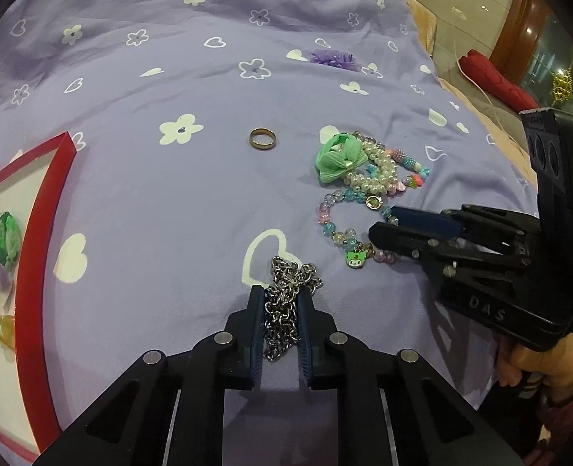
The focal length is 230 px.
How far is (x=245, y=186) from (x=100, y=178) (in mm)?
129

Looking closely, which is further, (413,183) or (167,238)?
(413,183)

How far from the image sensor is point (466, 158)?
24.4 cm

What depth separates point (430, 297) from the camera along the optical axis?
134 millimetres

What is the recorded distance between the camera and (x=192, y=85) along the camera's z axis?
220 millimetres

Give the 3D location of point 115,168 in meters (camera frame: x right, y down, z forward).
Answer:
(-0.144, -0.055, 0.156)

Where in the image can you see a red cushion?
[496, 79]

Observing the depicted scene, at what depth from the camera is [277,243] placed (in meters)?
0.142

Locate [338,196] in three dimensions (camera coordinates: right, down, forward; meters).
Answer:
(0.039, -0.027, 0.172)

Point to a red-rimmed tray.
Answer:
[42,219]

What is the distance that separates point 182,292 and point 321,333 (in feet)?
0.256

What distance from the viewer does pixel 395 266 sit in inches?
5.54

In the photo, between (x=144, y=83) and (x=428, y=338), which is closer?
(x=428, y=338)

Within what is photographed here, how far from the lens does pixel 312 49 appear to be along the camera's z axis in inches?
13.87

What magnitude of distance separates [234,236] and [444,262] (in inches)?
4.72

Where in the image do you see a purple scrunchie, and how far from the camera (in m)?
(333, 59), 0.290 m

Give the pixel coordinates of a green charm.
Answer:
(356, 259)

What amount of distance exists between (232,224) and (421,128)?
0.289 m

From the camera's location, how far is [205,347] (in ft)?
0.239

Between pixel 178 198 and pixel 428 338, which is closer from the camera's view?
pixel 428 338

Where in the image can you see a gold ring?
(263,138)

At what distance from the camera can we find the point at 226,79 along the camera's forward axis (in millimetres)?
235

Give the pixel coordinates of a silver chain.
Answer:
[286,304]
